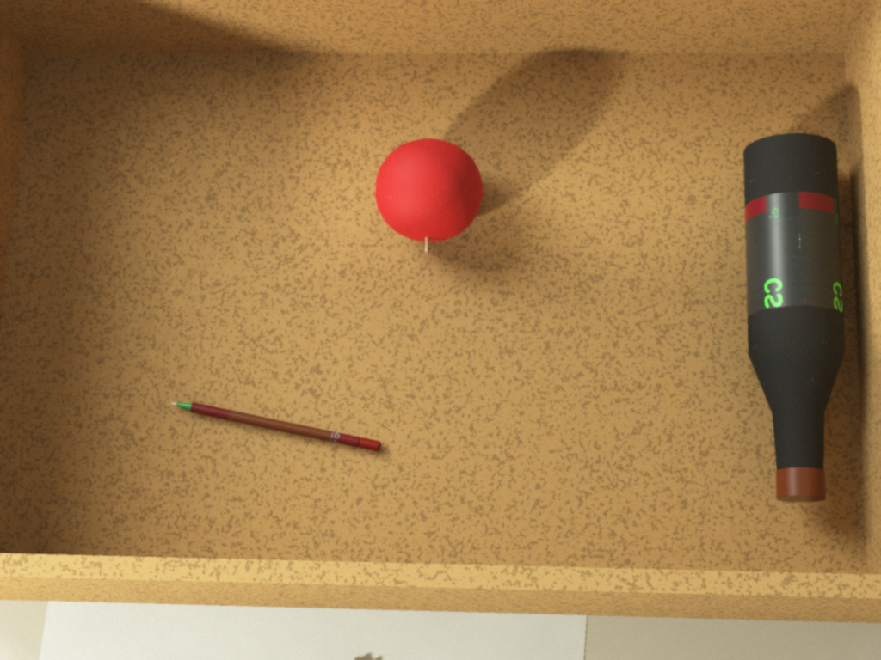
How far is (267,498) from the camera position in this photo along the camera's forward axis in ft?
3.172

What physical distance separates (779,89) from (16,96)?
53.0 cm

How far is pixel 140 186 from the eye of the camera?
1.030 m

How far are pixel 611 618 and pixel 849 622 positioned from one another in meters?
0.148

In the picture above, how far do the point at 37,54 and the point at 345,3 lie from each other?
244 mm

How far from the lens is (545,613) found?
929 mm

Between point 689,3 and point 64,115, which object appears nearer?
point 689,3

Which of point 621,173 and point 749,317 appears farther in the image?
point 621,173

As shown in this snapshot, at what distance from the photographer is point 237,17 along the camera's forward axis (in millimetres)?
998

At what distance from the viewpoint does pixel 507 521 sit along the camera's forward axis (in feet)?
3.125

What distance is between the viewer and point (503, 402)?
3.192 feet

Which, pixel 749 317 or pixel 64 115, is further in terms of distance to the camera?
pixel 64 115

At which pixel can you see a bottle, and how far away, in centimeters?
[794,297], 91.7 centimeters

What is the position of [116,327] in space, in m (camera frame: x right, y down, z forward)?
(-0.220, -0.001, 1.004)

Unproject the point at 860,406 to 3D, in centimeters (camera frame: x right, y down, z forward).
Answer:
(27.2, 5.0, 95.5)

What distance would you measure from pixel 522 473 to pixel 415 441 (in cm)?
7.4

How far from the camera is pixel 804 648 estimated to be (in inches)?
36.32

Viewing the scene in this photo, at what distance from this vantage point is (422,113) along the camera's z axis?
3.381ft
